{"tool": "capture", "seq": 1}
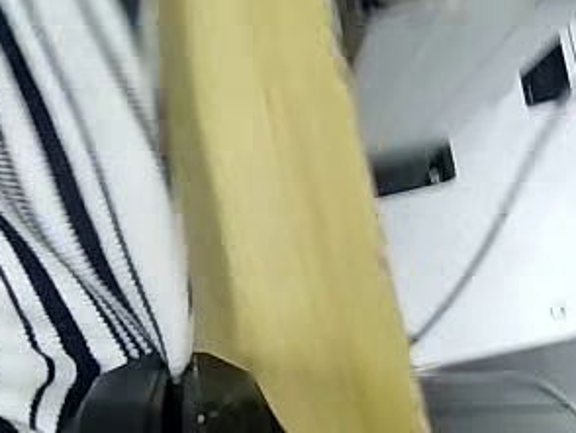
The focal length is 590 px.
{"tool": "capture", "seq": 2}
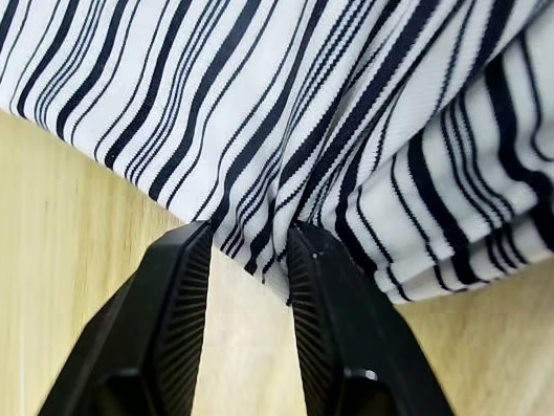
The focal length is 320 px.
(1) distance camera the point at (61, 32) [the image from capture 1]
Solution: about 10.7 cm
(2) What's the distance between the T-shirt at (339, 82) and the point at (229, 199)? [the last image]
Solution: about 4.8 cm
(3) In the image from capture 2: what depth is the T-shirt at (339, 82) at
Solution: about 8.4 cm
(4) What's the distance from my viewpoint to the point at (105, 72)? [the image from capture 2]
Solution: about 11.2 cm
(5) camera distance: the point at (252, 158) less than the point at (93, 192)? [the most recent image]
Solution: yes
